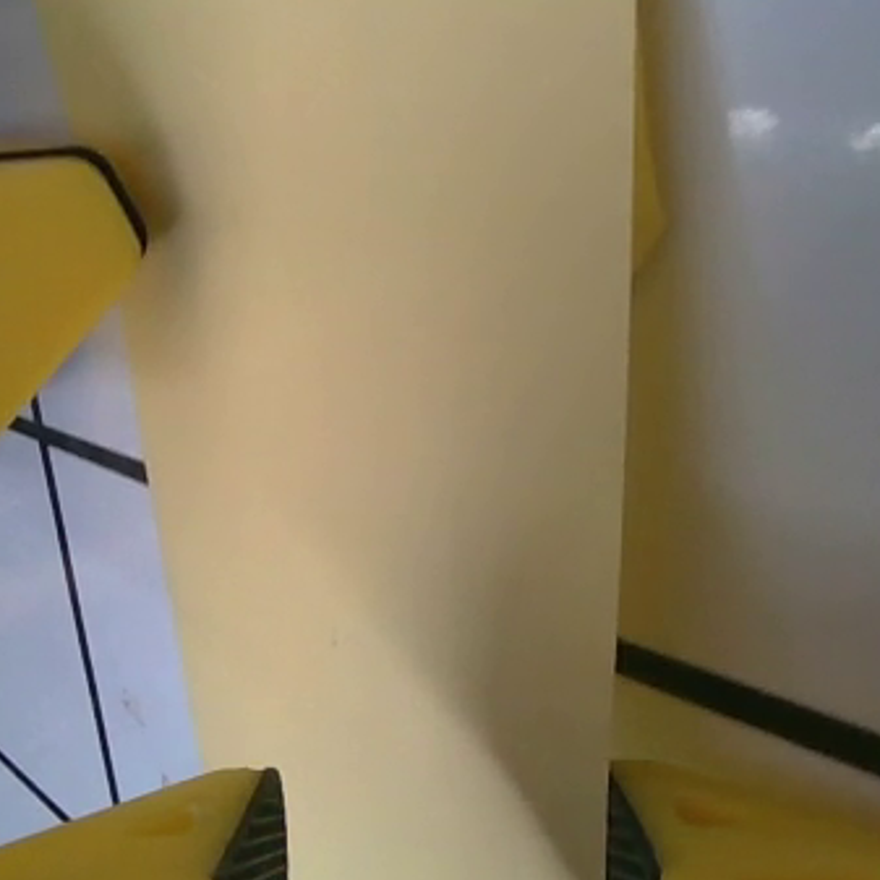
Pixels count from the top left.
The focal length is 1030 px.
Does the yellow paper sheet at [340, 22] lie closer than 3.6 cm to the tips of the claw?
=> no
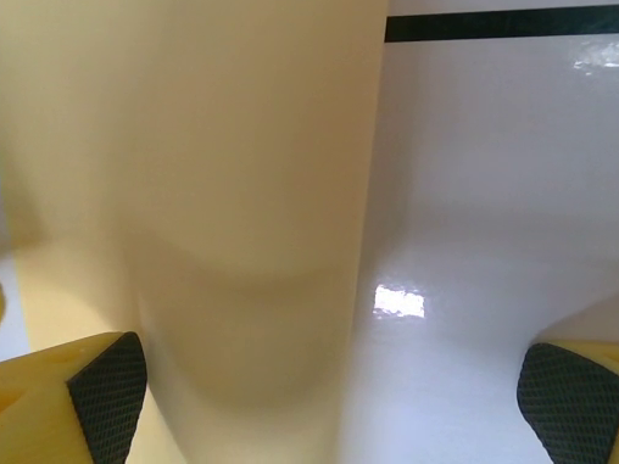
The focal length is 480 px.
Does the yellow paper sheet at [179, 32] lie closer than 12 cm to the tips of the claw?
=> yes
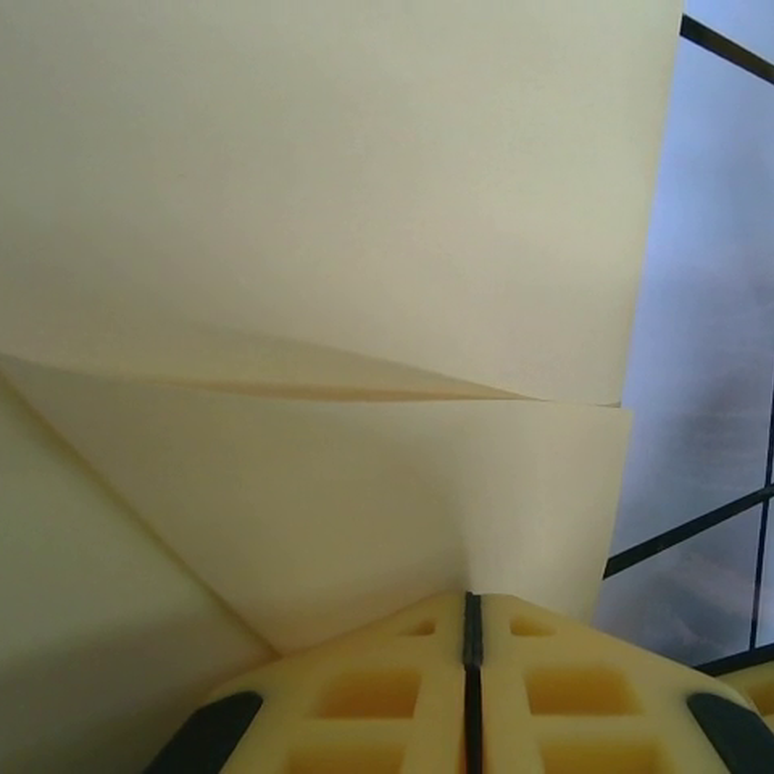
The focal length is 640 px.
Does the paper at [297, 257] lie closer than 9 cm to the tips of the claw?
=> yes
